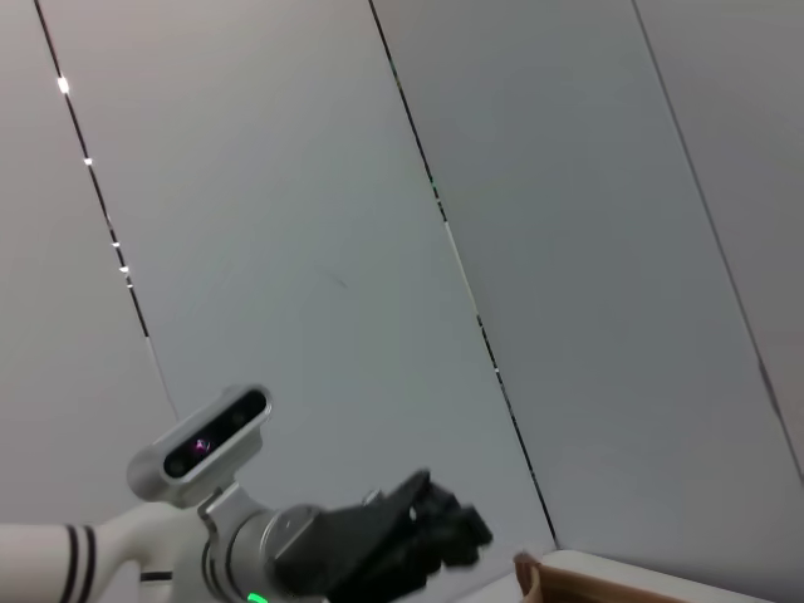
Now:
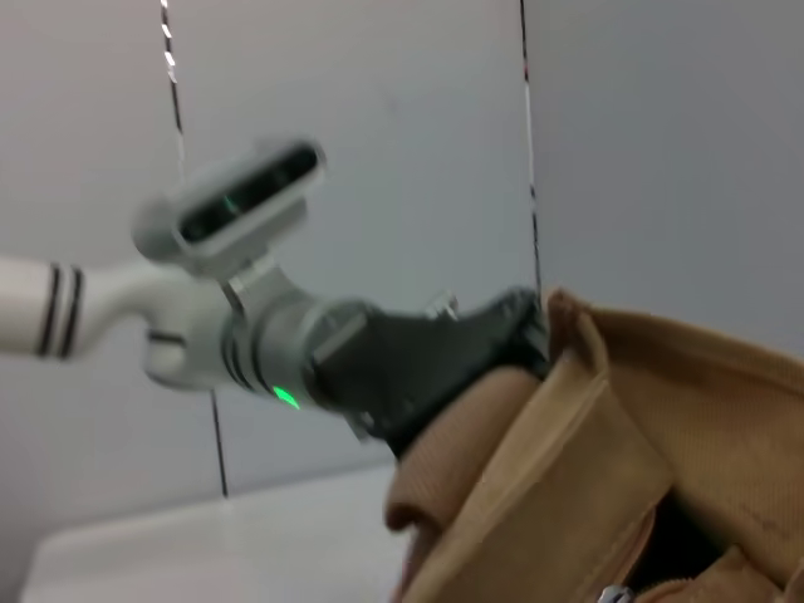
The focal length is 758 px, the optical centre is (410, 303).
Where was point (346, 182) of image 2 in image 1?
[313, 360]
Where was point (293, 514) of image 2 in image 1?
out of view
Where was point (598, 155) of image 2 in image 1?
[528, 283]
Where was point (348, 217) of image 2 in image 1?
[322, 391]
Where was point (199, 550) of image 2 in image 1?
out of view
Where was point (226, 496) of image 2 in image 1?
out of view
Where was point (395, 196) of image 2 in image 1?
[360, 361]
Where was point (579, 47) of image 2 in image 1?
[486, 198]
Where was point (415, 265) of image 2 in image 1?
[393, 419]
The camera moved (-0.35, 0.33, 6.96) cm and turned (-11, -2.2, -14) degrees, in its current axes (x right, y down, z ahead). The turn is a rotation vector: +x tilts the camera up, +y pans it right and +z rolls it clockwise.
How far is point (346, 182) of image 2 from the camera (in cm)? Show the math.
Match in image 1: (313, 360)
Lens distortion: small
Without the rotation = (313, 360) rotated by (11, 2.2, 14) degrees = (349, 194)
Parallax in y = 194 - 182 = 12 px
Pixels from centre = 194 - 303 = -109 px
Depth = (focal length * move down - pixels from centre * move ahead) / parallax = (758 * 0.33 - (-109) * 6.96) / 12 = (250.14 - (-758.64)) / 12 = 1008.78 / 12 = 84.1 cm
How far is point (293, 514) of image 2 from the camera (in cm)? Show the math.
Match in image 1: out of view, so can't triangulate
Depth ~ 79.4 cm
